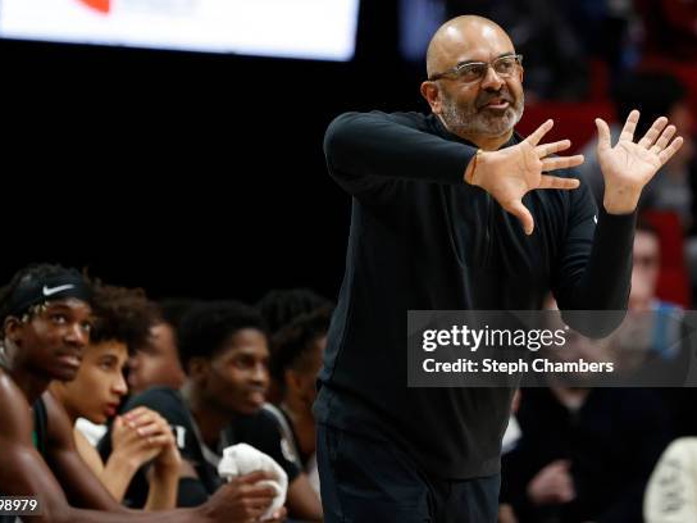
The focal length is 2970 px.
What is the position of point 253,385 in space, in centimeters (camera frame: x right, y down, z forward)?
(-33, 43, 1022)

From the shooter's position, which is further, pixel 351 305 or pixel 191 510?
pixel 191 510

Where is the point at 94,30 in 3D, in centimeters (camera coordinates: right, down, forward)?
(-103, -94, 1201)

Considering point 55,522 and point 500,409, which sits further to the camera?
point 55,522

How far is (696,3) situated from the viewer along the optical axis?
61.6 feet

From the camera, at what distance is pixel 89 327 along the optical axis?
8.98 metres

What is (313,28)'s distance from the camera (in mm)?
12546

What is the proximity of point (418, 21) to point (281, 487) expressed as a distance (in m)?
5.21

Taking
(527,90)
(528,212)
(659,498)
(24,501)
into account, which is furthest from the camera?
(527,90)

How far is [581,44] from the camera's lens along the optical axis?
1782cm

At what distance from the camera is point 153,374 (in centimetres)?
1149

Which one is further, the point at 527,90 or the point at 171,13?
the point at 527,90

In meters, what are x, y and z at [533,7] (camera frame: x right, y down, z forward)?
(1.04, -1.42, 16.63)

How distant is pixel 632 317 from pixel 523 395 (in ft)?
2.71

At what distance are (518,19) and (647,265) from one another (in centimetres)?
342

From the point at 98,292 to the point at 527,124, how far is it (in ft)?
19.8

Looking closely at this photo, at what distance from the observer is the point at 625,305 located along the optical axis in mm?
6338

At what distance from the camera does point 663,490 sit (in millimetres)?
10755

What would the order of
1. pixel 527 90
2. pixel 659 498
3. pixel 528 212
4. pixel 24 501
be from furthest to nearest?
1. pixel 527 90
2. pixel 659 498
3. pixel 24 501
4. pixel 528 212

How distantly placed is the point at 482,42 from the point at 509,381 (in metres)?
0.79

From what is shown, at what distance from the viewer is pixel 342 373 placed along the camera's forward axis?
661 centimetres

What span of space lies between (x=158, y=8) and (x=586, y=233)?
5.63 metres

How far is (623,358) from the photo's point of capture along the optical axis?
1176 cm
